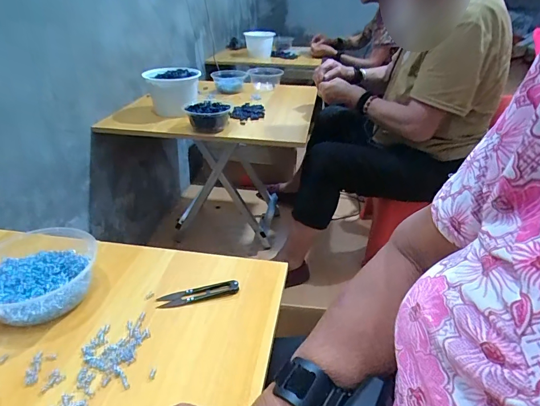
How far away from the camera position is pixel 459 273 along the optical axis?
22.2 cm

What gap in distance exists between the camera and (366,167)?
1.025 meters

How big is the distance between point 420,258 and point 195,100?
1051mm

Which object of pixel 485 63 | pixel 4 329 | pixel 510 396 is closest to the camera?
pixel 510 396

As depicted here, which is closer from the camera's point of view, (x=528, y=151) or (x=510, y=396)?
(x=510, y=396)

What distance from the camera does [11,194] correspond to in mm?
796

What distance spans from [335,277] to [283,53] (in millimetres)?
1437

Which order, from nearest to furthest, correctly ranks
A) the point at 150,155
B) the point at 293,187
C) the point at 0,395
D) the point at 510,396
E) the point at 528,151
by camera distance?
the point at 510,396, the point at 528,151, the point at 0,395, the point at 150,155, the point at 293,187

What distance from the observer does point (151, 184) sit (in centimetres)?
141.6

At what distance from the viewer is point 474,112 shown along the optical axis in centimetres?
93.7

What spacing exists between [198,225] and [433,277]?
1249 millimetres

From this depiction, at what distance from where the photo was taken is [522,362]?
0.165 meters

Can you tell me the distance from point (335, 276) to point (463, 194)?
1.032 m

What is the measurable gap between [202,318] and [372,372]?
22.4 centimetres

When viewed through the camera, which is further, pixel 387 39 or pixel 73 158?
pixel 387 39

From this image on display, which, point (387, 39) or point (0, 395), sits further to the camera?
point (387, 39)

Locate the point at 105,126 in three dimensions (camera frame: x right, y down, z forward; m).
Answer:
(-0.436, -0.202, 0.990)

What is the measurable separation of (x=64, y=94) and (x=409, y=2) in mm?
941

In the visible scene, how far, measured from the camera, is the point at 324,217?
3.584 feet

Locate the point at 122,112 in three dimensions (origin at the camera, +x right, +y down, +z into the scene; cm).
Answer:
(-40.6, -24.8, 102.4)

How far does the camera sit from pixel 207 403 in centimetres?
37.1

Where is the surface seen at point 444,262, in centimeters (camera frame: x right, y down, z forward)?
(11.5, 3.9, 24.6)

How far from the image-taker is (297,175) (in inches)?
61.40
